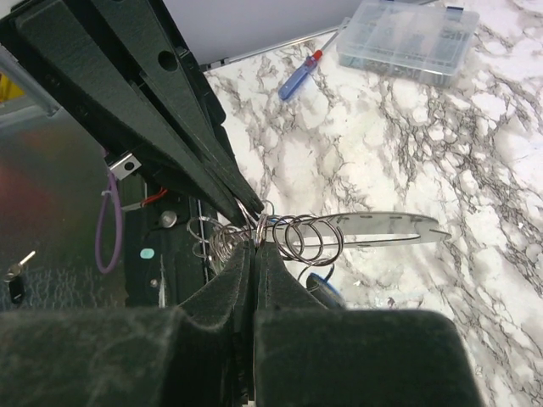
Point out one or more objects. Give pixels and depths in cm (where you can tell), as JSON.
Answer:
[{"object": "clear compartment box", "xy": [409, 40]}, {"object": "blue-and-red screwdriver", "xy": [299, 75], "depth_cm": 59.7}]

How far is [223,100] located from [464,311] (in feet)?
1.696

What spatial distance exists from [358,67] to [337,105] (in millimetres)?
91

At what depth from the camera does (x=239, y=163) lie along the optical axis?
21.96 inches

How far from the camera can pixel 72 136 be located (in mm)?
667

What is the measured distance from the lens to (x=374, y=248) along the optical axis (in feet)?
1.482

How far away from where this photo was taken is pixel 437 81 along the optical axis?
538 millimetres

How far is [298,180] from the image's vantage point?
0.521 metres

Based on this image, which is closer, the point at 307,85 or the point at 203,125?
the point at 203,125

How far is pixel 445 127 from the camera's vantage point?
511 millimetres

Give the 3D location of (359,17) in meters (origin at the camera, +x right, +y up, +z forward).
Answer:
(0.154, 0.342, 0.597)

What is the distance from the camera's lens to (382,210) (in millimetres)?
483

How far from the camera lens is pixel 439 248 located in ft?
1.426

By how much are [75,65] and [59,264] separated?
0.505 m

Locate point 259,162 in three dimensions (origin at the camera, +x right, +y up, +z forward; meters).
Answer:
(-0.025, 0.072, 0.551)

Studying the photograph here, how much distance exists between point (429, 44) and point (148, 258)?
57.2 cm

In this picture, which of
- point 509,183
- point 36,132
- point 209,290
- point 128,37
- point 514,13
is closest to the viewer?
point 209,290

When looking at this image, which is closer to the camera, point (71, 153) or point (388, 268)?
point (388, 268)
